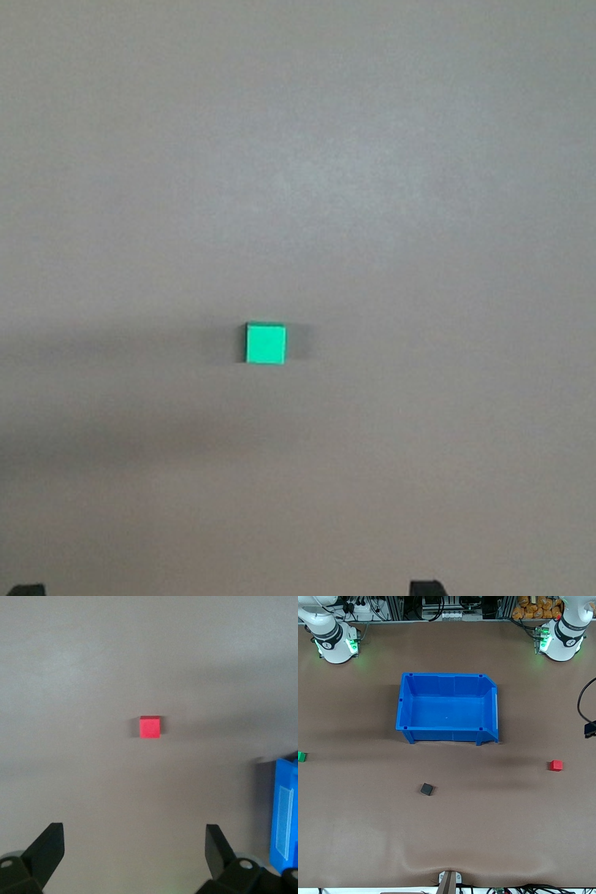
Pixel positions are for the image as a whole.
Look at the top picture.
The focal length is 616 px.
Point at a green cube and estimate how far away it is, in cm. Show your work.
Position in the image: (263, 345)
Edges: (246, 343), (285, 343)
Apparent size = 285 - 246 = 39 px
Physical size ≈ 3.7 cm
Distance = focal length × physical size / apparent size = 616 × 3.7 / 39 = 58.4 cm
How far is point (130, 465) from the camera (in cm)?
62.5
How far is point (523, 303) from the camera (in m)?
0.60
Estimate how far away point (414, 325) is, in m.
0.60
